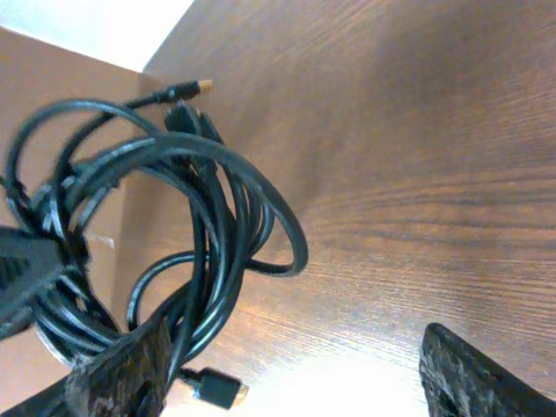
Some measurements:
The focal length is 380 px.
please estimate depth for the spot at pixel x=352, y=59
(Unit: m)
0.282 m
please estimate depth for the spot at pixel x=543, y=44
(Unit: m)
0.168 m
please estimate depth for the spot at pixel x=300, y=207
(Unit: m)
0.314 m
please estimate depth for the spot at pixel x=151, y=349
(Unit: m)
0.084 m
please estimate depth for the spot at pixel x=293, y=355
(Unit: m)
0.296 m
